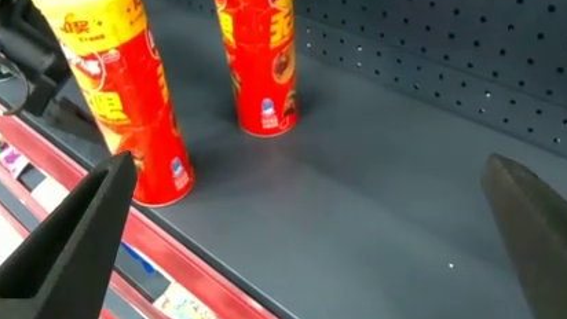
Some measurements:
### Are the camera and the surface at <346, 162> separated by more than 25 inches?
no

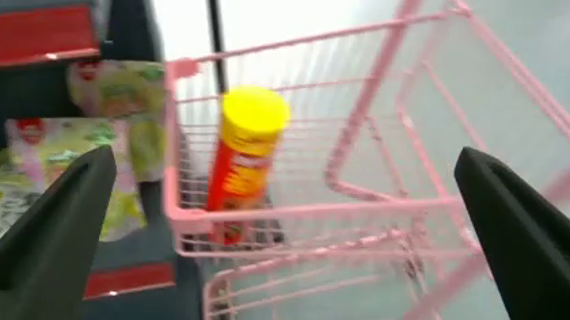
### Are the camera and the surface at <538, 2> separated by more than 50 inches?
yes

